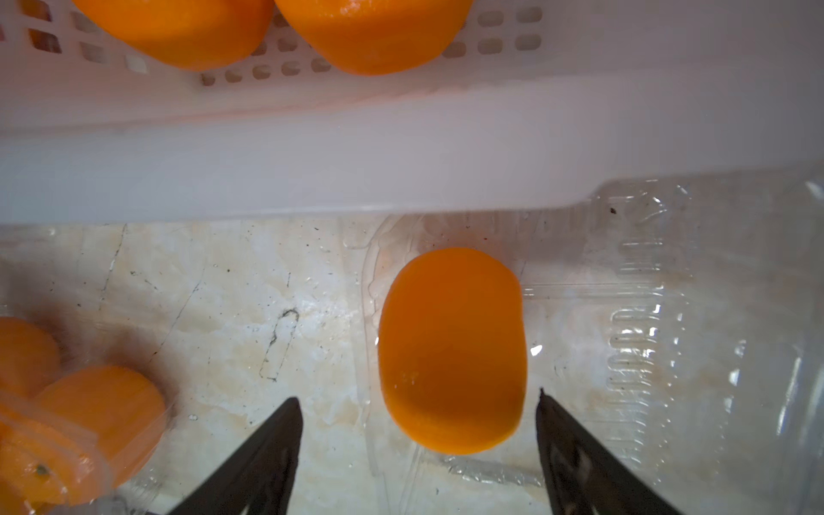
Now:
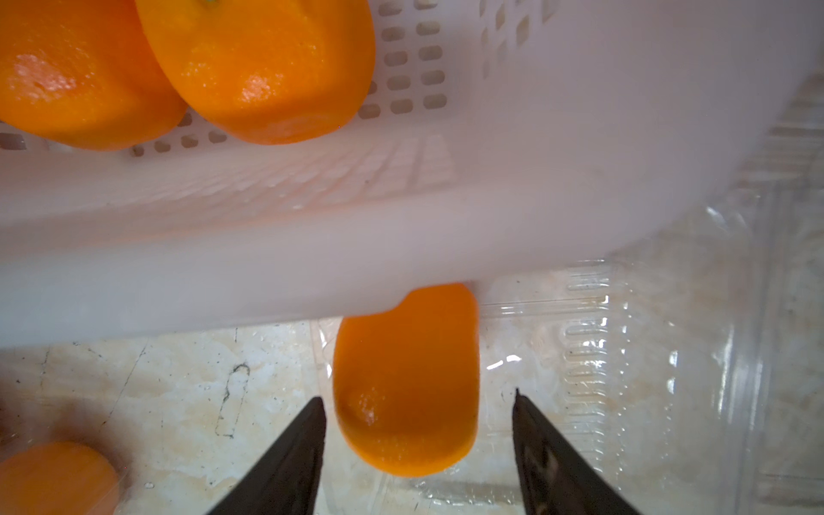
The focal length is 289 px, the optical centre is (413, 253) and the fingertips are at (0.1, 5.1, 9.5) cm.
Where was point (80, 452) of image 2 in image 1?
[133, 378]
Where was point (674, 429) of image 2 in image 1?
[733, 423]
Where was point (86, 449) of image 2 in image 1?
[137, 376]
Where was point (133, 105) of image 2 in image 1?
[223, 17]
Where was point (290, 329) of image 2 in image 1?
[343, 279]
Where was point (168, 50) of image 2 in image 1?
out of view
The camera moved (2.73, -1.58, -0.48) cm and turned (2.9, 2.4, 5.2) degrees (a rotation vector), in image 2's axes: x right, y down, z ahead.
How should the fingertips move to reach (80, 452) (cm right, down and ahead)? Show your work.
Same point in image 1: (133, 378)
Lens distortion: small
Without the rotation = (133, 378) rotated by (-2.9, -2.4, -5.2) degrees = (115, 429)
Shift in x = 115 − 80 = 35 px
Pixels from centre = 115 − 413 = -298 px
Depth = (focal length × move right − pixels from centre × move ahead) ÷ shift = (289 × 2.73 − (-298) × (-0.48)) ÷ 35 = (788.97 − 143.04) ÷ 35 = 645.93 ÷ 35 = 18.5 cm
Right of the camera ≈ -21.4 cm
Down from the camera ≈ 11.9 cm
From the fingertips = (right, down, depth) − fingertips = (-21.4, 11.9, 18.5) − (0.1, 5.1, 9.5) = (-21.5, 6.8, 9.0) cm
Would closing now pinch that exact spot? no
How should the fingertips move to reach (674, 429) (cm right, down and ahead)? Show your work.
Same point in image 1: (733, 423)
Lens distortion: small
Without the rotation = (733, 423) rotated by (-2.9, -2.4, -5.2) degrees = (730, 406)
Shift in x = 730 − 674 = 56 px
Pixels from centre = 730 − 413 = 317 px
Depth = (focal length × move right − pixels from centre × move ahead) ÷ shift = (289 × 2.73 − 317 × (-0.48)) ÷ 56 = (788.97 − (-152.16)) ÷ 56 = 941.13 ÷ 56 = 16.8 cm
Right of the camera ≈ 15.2 cm
Down from the camera ≈ 9.6 cm
From the fingertips = (right, down, depth) − fingertips = (15.2, 9.6, 16.8) − (0.1, 5.1, 9.5) = (15.1, 4.5, 7.3) cm
Would closing now pinch that exact spot? no
